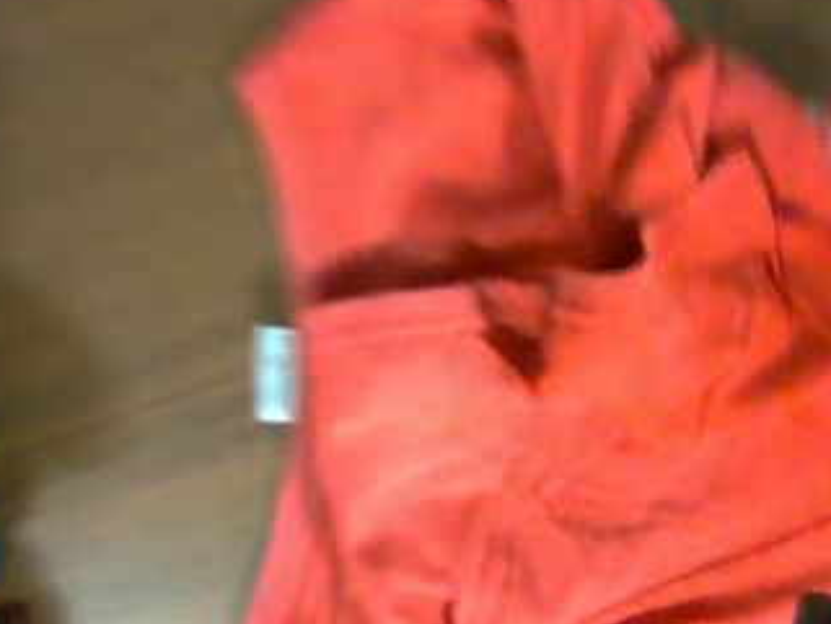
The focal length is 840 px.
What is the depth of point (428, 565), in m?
0.292
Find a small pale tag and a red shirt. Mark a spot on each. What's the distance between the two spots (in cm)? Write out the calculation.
Small pale tag: at (273, 340), depth ≈ 29.1 cm
Red shirt: at (757, 348), depth ≈ 27.1 cm
Offset in the image plane ≈ 16.0 cm
Depth offset = 29.1 - 27.1 = 2.0 cm
Total distance = √(offset in the image plane² + depth offset²) = √(16.0² + 2.0²) = 16.1 cm
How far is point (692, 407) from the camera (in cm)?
28.3
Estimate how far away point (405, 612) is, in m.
0.291
